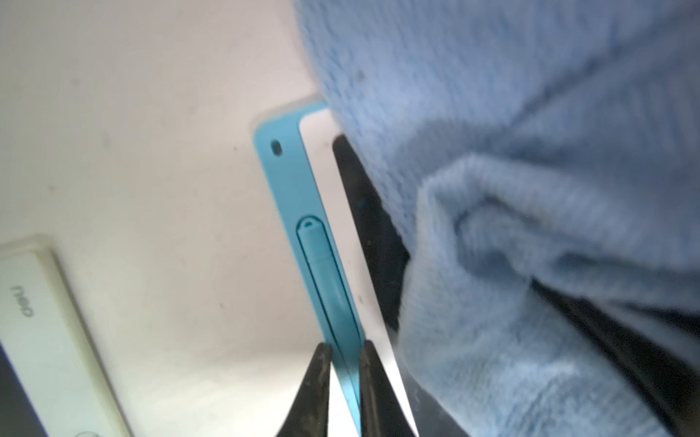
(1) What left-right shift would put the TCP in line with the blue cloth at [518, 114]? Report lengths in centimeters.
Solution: right: 4.7
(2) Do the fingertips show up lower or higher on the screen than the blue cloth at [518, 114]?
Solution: lower
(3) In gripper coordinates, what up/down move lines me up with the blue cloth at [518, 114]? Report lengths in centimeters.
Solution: up: 8.1
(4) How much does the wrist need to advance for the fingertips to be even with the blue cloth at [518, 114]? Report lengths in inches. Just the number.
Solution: 0.3
